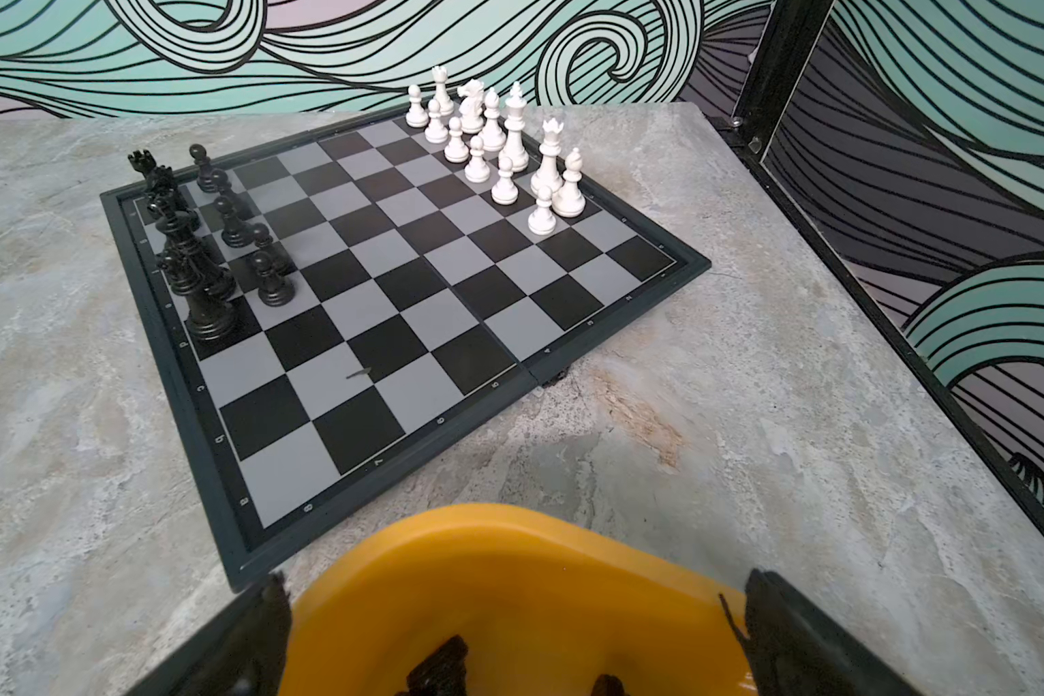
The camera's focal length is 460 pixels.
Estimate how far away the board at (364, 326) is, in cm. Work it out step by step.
Real size ≈ 26.5 cm
Edges: (166, 393), (660, 227)
Size in pixels = sqrt((660 - 166)^2 + (393 - 227)^2) = 521 px
Distance = focal length * real size / size in pixels = 460 * 26.5 / 521 = 23.4 cm
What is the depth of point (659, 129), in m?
0.392
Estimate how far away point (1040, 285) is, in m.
0.246
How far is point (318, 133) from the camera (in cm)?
33.1
